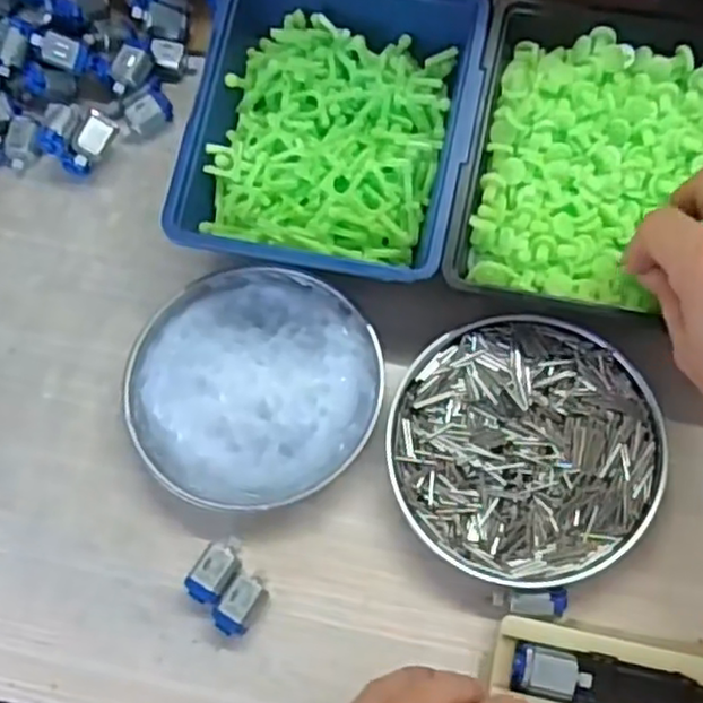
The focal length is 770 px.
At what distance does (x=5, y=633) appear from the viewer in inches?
15.37

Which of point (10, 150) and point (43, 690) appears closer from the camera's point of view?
point (43, 690)

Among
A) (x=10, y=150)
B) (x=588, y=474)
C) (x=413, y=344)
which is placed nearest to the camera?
(x=588, y=474)

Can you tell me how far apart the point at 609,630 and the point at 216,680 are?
0.630 feet

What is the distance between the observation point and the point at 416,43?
1.446 feet

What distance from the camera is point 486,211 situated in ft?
1.290

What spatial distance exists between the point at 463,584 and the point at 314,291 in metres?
0.174

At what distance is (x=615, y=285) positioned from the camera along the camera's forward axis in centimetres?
38.1

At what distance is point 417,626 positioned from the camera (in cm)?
37.4

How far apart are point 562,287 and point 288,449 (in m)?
0.161

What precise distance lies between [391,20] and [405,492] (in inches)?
10.26

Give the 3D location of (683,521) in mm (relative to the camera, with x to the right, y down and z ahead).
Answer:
(174, 89, 396)

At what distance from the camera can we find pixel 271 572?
0.388m

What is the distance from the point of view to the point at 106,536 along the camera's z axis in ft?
1.333

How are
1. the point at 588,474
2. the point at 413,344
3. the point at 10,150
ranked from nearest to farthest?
the point at 588,474
the point at 413,344
the point at 10,150

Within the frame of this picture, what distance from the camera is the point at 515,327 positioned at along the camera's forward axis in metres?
0.402

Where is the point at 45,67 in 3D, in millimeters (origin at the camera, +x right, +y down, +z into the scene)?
(-186, -173, 485)

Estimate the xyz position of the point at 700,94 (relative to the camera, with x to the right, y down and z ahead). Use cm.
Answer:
(17.9, -13.2, 39.3)

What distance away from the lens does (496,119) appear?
0.404 meters

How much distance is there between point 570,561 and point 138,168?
337 millimetres

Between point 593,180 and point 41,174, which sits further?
point 41,174

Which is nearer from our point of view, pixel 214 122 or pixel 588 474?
pixel 588 474

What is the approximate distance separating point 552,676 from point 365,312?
0.652 feet
